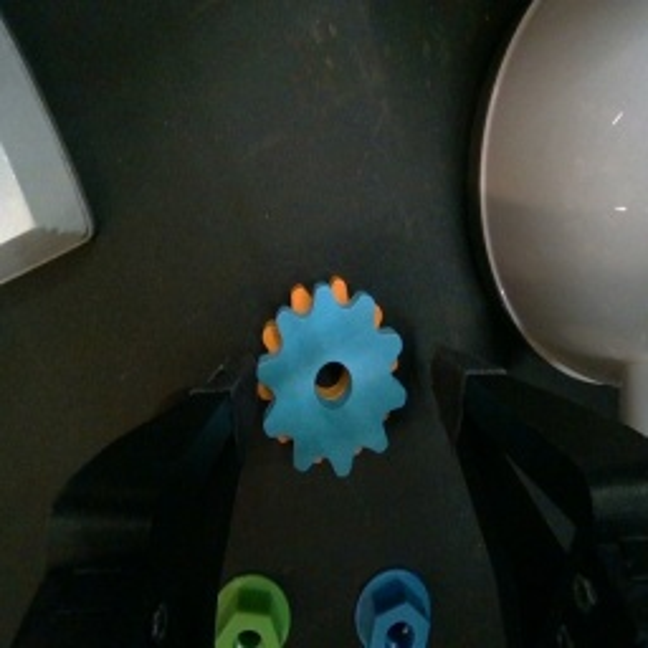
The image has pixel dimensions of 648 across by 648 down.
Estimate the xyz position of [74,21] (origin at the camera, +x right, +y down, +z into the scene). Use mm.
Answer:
(-87, -78, 136)

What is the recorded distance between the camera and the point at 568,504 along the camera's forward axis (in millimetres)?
78

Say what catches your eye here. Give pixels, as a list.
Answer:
- blue ring [386,608]
- white dome [588,178]
- green ring [246,608]

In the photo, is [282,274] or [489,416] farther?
[282,274]

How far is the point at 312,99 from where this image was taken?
146 millimetres

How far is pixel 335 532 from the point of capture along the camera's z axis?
0.167 m

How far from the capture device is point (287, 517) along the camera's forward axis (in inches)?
6.45

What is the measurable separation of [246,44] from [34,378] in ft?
0.402

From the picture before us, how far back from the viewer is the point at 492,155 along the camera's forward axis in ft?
0.442

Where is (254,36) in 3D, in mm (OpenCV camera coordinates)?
(-26, -77, 142)

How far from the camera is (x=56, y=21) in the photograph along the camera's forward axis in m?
0.136

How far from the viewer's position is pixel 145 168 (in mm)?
143

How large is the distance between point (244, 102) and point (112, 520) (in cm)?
11.4

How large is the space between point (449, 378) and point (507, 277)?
0.120ft

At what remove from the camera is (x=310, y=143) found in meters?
0.148

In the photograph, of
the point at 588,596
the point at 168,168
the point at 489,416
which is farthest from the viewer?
the point at 168,168

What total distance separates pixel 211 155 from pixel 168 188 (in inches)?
0.71

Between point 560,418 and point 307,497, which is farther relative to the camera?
point 307,497
